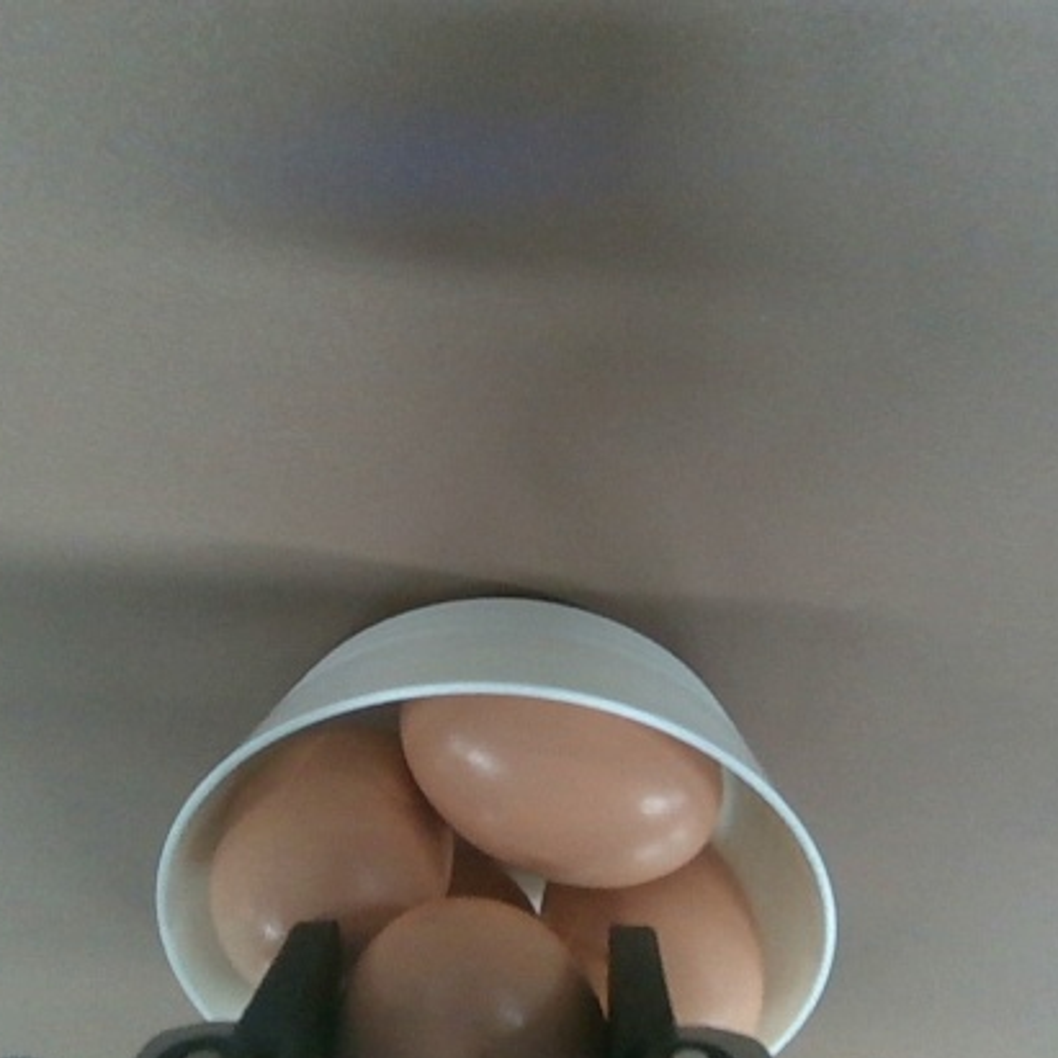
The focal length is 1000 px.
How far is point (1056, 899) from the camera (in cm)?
22.8
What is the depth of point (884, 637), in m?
0.192
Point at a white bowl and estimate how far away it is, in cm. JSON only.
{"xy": [534, 649], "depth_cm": 16.1}
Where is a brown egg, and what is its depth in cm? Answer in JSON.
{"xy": [575, 796], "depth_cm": 15.9}
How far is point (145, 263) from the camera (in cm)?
15.8
